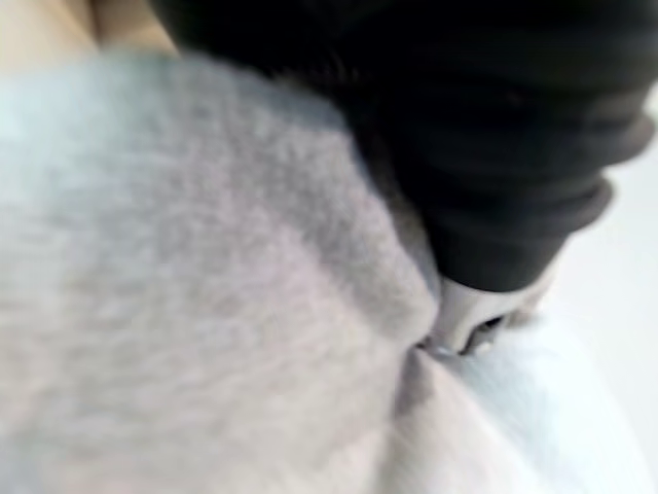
line length the surface at (318,18) to the surface at (302,336) ... 55 mm
d(the surface at (356,110), the surface at (356,287)) ... 39 mm
the surface at (170,219) to the surface at (638,98) dist ... 101 mm
